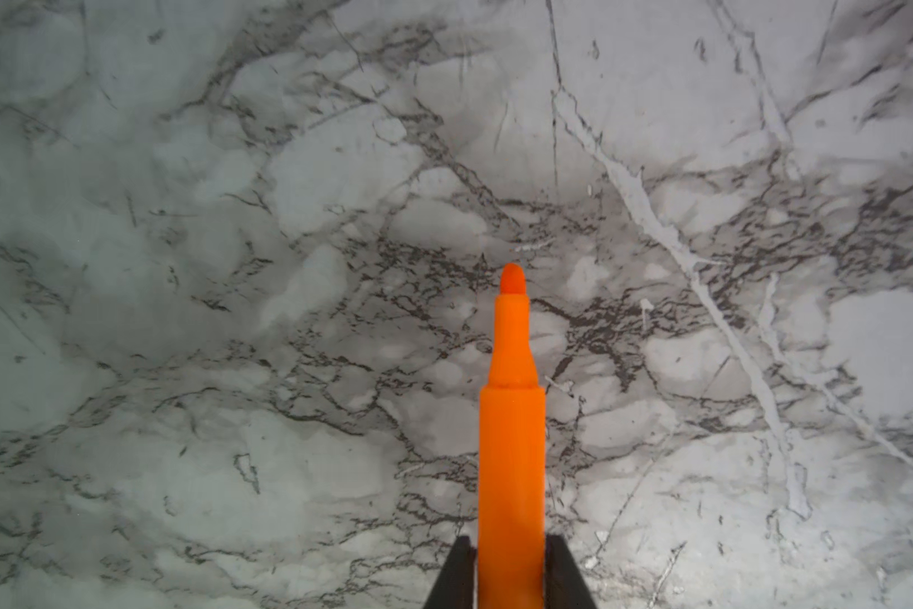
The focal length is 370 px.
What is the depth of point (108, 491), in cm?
15.4
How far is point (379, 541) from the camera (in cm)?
14.2
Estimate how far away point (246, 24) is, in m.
0.136
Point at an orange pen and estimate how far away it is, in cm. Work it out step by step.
Pixel: (511, 396)
Endpoints: (479, 466), (544, 466)
Size in the image = 544 - 479 = 65 px
Actual size ~ 1.5 cm
Depth = focal length * actual size / size in the image = 370 * 1.5 / 65 = 8.5 cm
